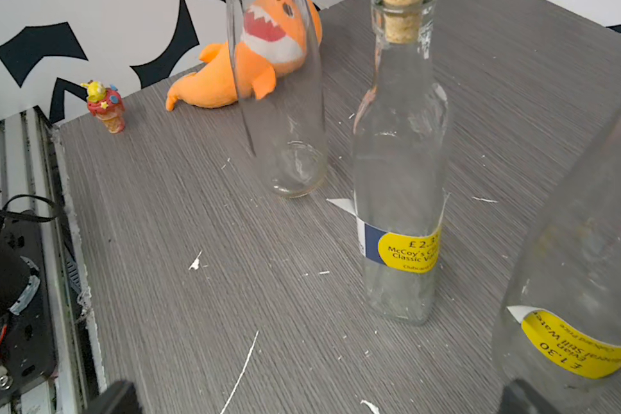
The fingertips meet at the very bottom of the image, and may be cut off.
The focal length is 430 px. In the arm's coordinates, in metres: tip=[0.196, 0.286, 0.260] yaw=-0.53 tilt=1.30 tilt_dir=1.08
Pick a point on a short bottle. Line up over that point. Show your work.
Short bottle: at (399, 178)
Going straight down, the gripper lands: below the picture
Error right in the picture ≈ 0.029 m
Error up in the picture ≈ 0.134 m
Picture right, in the arm's axes = (cos(yaw), sin(yaw)) = (cos(-0.53), sin(-0.53)) = (0.863, -0.506)
Picture up, in the arm's axes = (-sin(yaw), cos(yaw)) = (0.506, 0.863)
Move = error right × picture right + error up × picture up = 0.029 × (0.863, -0.506) + 0.134 × (0.506, 0.863) = (0.093, 0.101) m
Goal = tip + move = (0.196, 0.286) + (0.093, 0.101) = (0.289, 0.387) m
Length of the move = √(0.093² + 0.101²) = 0.137 m
Lined up before the move (within 0.02 m)? 0.137 ≥ 0.02, so no
